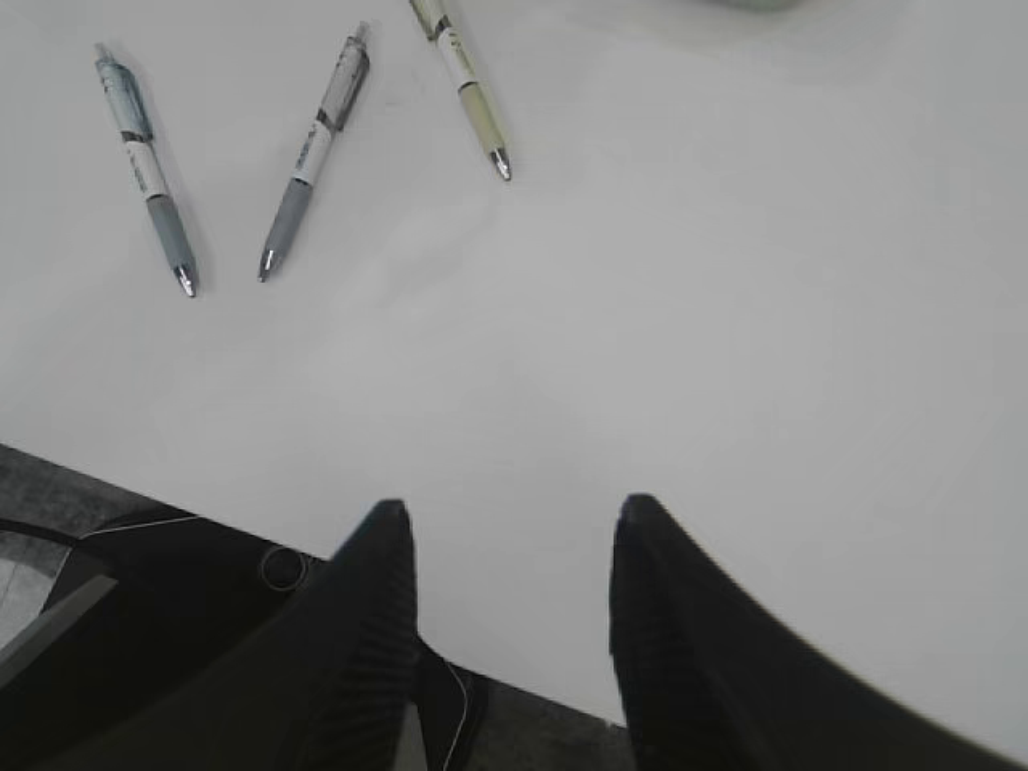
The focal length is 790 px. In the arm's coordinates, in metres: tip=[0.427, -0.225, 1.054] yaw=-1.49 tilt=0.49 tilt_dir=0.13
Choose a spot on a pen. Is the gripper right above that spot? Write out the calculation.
Pen: at (119, 81)
Spot straight below the gripper: (511, 442)
Offset right in the image ≈ -0.204 m
Offset up in the image ≈ 0.189 m
Image right, in the arm's axes = (cos(yaw), sin(yaw)) = (cos(-1.49), sin(-1.49)) = (0.081, -0.997)
Image up, in the arm's axes = (-sin(yaw), cos(yaw)) = (0.997, 0.081)
Move = offset right × image right + offset up × image up = -0.204 × (0.081, -0.997) + 0.189 × (0.997, 0.081) = (0.172, 0.219) m
Goal = tip + move = (0.427, -0.225) + (0.172, 0.219) = (0.599, -0.006) m
Length of the move = √(0.172² + 0.219²) = 0.278 m
Lined up (within 0.02 m)? 0.278 ≥ 0.02, so no
